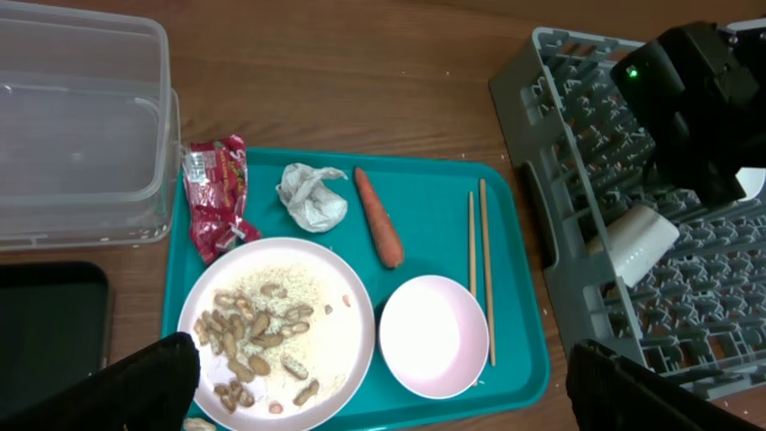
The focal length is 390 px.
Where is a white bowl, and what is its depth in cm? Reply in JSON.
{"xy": [435, 333], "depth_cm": 43.1}
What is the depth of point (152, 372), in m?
0.08
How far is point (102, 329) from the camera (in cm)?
34.7
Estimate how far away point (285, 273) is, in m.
0.40
